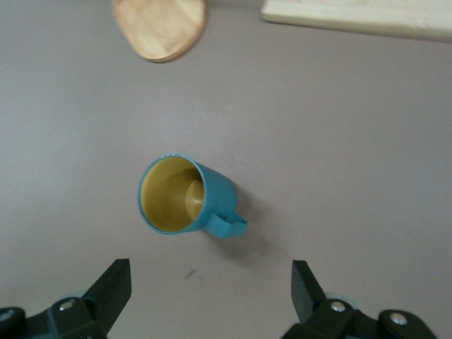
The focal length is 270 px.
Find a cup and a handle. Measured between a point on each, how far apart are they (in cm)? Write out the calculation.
Cup: at (184, 197), depth ≈ 36.4 cm
Handle: at (220, 227), depth ≈ 27.1 cm
Difference across the image ≈ 5.5 cm
Depth difference = 36.4 - 27.1 = 9.3 cm
Total distance = √(difference across the image² + depth difference²) = √(5.5² + 9.3²) = 10.8 cm
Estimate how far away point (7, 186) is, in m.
0.53
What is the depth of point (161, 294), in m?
0.37
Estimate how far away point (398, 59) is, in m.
0.31
